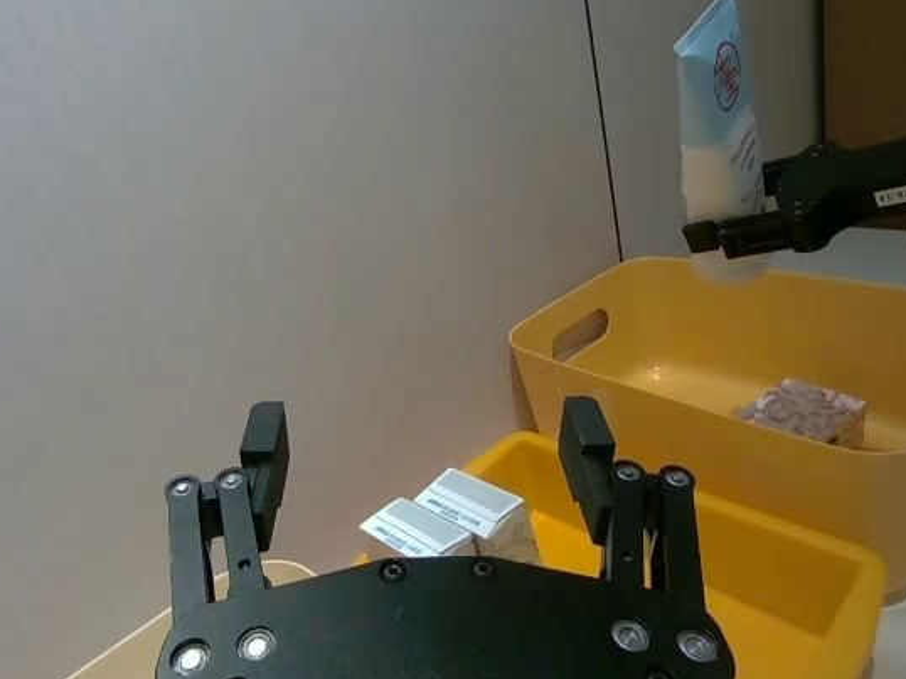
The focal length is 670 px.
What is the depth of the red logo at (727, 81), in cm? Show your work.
True size ≈ 3.7 cm
Endpoints: (727, 41), (727, 110)
Size in the image = 110 - 41 = 69 px
Distance = focal length * true size / size in the image = 670 * 3.7 / 69 = 35.9 cm
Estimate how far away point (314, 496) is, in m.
0.462
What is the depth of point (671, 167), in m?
0.680
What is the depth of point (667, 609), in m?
0.124
